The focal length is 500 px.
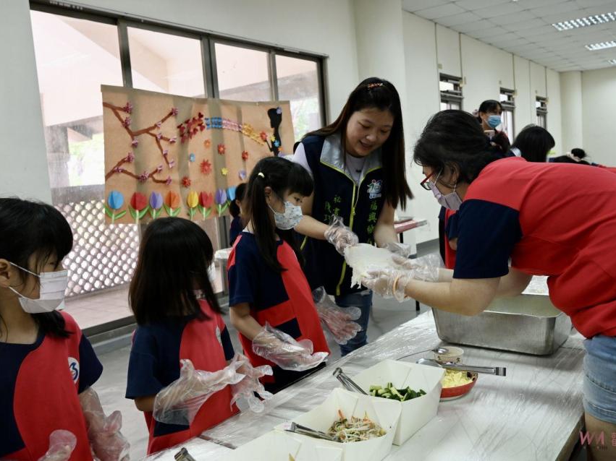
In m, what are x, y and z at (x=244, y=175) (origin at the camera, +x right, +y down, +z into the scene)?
(-0.56, -0.48, 4.42)

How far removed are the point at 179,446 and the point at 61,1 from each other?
306cm

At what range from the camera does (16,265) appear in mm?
1029

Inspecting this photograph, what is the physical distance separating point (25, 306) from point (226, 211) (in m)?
3.22

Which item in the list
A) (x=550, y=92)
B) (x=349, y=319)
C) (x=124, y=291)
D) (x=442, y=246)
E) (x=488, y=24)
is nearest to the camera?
(x=349, y=319)

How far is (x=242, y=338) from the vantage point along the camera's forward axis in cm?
162

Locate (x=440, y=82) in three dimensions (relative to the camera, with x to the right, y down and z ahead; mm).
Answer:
(1969, -2209, 7356)

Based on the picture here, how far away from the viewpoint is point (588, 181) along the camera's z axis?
38.3 inches

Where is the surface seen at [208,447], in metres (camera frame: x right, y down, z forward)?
(-0.20, 0.44, 1.01)

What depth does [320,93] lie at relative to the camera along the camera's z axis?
543cm

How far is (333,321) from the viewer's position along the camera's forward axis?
1708mm

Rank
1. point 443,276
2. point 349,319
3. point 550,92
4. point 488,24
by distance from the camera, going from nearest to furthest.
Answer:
point 443,276, point 349,319, point 488,24, point 550,92

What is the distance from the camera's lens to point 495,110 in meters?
3.49

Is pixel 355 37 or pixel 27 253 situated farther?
pixel 355 37

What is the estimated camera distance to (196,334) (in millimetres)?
1327

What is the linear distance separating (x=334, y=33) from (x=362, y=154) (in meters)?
4.06

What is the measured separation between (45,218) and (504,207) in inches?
36.8

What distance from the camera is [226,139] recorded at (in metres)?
4.24

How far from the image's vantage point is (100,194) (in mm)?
3586

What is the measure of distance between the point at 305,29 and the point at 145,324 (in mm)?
4420

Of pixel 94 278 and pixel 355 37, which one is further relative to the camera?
pixel 355 37

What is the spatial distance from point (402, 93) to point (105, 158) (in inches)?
139

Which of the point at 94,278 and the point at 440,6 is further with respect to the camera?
the point at 440,6
